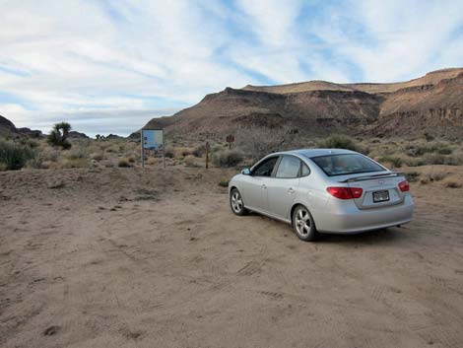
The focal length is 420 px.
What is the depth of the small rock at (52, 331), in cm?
406.6
